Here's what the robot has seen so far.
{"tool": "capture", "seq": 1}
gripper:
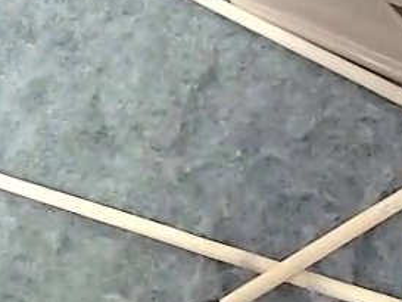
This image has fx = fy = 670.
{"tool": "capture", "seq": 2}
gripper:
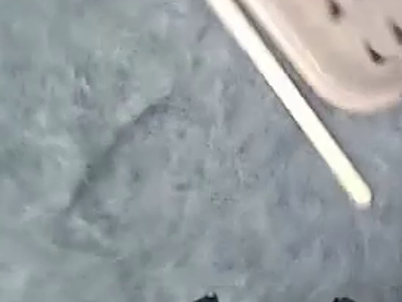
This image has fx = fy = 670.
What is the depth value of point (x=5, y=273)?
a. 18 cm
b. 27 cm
a

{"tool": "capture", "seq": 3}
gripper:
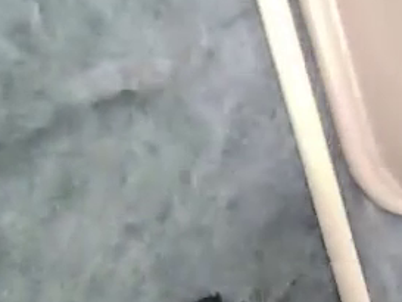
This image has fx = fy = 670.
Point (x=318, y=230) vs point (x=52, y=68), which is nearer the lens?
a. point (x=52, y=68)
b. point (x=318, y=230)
a

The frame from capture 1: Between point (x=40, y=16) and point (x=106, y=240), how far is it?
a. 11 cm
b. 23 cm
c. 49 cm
a

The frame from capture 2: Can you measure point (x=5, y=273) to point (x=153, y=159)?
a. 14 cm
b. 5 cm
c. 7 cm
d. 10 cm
b

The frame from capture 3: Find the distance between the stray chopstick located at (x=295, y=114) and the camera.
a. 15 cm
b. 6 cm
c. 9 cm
a

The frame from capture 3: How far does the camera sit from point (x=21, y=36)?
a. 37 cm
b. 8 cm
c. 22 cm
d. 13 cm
d

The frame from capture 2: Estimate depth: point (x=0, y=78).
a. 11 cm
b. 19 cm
b

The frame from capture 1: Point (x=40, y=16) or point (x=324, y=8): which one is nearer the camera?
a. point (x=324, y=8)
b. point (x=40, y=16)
a

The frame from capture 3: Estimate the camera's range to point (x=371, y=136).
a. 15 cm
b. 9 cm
a

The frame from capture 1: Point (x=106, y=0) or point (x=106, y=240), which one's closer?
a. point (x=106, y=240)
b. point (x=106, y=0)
a

